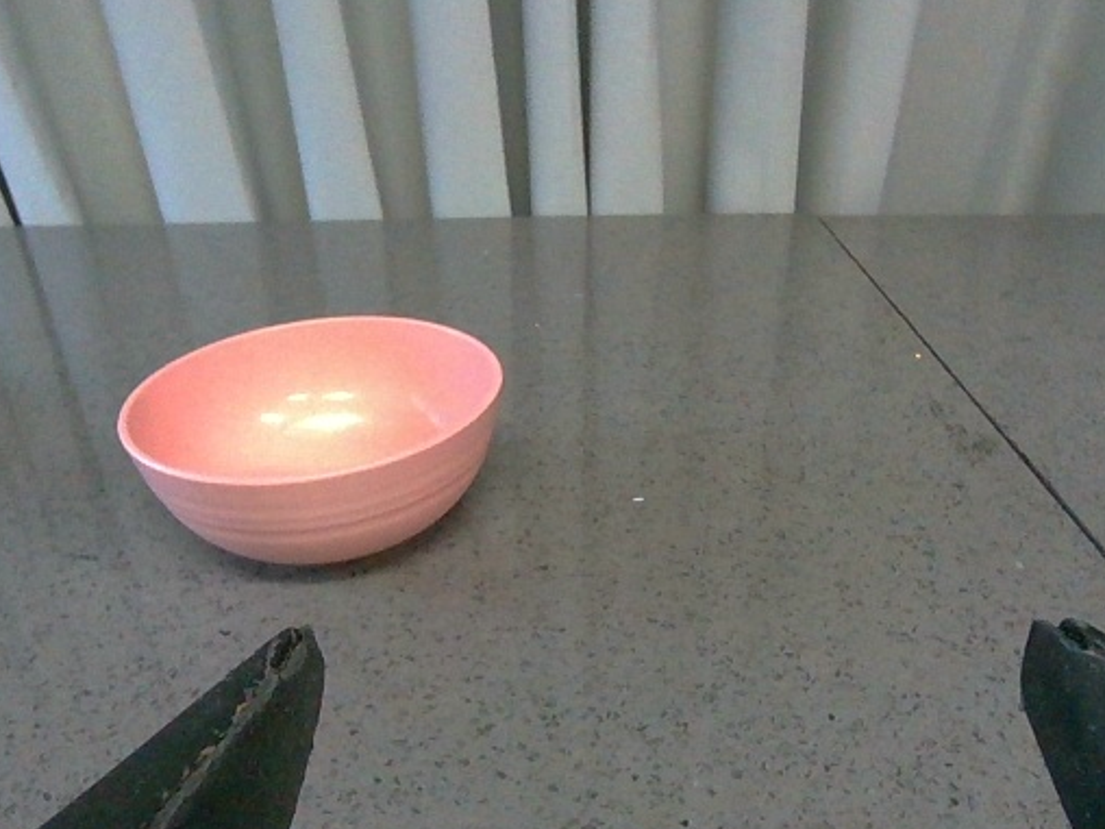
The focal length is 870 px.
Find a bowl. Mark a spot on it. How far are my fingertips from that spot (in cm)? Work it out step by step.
Where the fingertips would meet: pixel (643, 644), depth ≈ 10.0 cm
Bowl: pixel (316, 442), depth ≈ 37.7 cm
Forward = object depth - fingertip depth = 37.7 - 10.0 = 27.7 cm
Right of the fingertips ≈ -12.1 cm
Down from the fingertips ≈ -2.6 cm
Straight-line distance = sqrt(forward^2 + right^2 + down^2) = sqrt(27.7^2 + (-12.1)^2 + (-2.6)^2) = 30.3 cm
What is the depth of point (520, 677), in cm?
26.6
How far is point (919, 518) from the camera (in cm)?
33.7
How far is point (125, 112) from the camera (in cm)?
70.8
